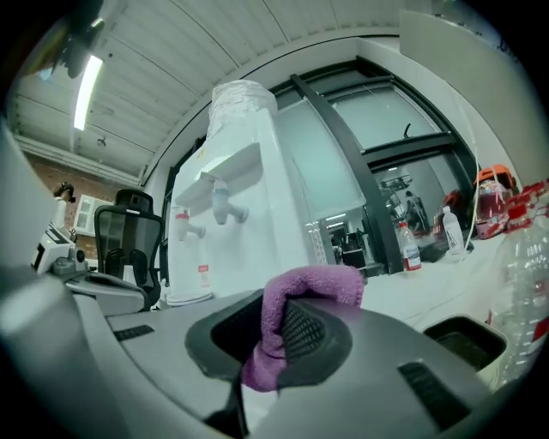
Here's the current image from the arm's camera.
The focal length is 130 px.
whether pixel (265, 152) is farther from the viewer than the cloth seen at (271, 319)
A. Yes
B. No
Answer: A
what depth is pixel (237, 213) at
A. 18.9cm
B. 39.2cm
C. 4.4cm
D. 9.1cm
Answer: A
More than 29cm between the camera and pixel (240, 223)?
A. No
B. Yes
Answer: A
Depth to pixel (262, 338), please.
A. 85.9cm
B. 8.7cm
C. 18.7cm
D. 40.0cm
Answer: B
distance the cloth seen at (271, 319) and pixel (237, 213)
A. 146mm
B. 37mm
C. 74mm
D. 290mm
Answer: A
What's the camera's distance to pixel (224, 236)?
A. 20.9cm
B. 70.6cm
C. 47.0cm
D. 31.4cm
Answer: A
